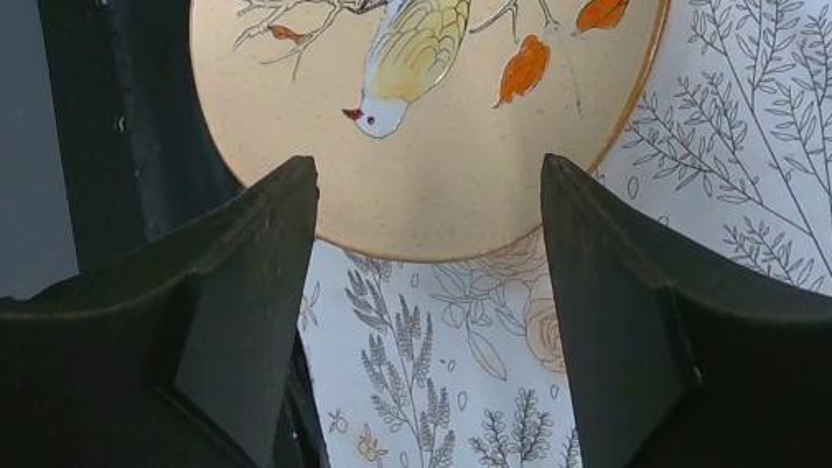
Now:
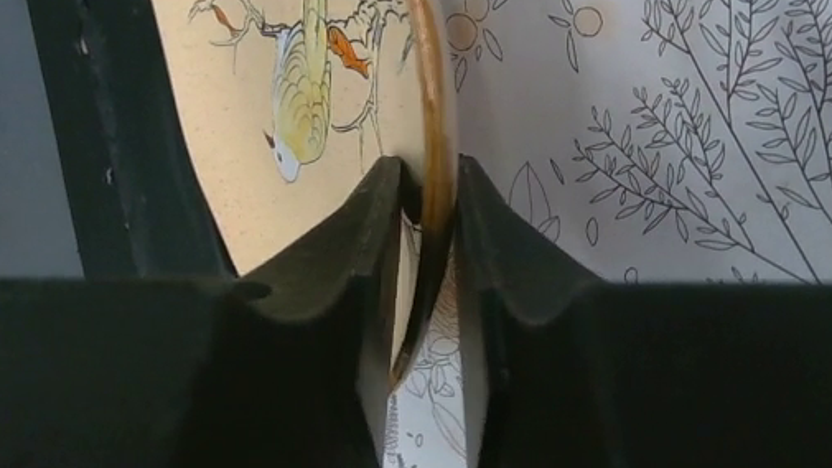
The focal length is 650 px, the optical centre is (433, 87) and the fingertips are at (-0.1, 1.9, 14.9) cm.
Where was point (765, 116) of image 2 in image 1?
[779, 105]
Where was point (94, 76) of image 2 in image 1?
[112, 26]
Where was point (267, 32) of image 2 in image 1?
[371, 5]
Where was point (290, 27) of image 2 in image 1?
out of view
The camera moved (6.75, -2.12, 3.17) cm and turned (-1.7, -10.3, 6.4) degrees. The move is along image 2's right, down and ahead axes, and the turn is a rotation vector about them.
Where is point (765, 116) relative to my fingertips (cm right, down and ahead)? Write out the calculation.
In image 1: (779, 105)
Lens distortion: small
With the camera's turn undone = (779, 105) rotated by (1.7, 10.3, -6.4) degrees = (946, 36)
Shift in x = 946 - 765 = 181 px
Pixels from centre = 946 - 433 = 513 px
Depth = (focal length * move right - pixels from centre * move ahead) / shift = (650 * 6.75 - 513 * 3.17) / 181 = (4387.5 - 1626.21) / 181 = 2761.29 / 181 = 15.3 cm
Right of the camera = (x - centre x) * depth / focal length = (765 - 433) * 15.3 / 650 = 7.8 cm
Down from the camera = (y - centre y) * depth / focal length = (116 - 87) * 15.3 / 650 = 0.7 cm
Offset = (right, down, depth) - fingertips = (7.8, 0.7, 15.3) - (-0.1, 1.9, 14.9) = (7.9, -1.2, 0.4) cm
If I closed now, would that point be between the fingertips? no
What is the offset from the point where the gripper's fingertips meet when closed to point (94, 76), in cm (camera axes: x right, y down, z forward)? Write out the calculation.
In image 1: (112, 26)
Lens distortion: small
With the camera's turn undone = (112, 26) rotated by (1.7, 10.3, -6.4) degrees = (241, 39)
Shift in x = 241 - 94 = 147 px
Pixels from centre = 241 - 433 = -192 px
Depth = (focal length * move right - pixels from centre * move ahead) / shift = (650 * 6.75 - (-192) * 3.17) / 147 = (4387.5 - (-608.64)) / 147 = 4996.14 / 147 = 34.0 cm
Right of the camera ≈ -17.9 cm
Down from the camera ≈ -0.6 cm
Offset = (right, down, depth) - fingertips = (-17.9, -0.6, 34.0) - (-0.1, 1.9, 14.9) = (-17.8, -2.5, 19.1) cm
If I closed now, would that point be between the fingertips? no
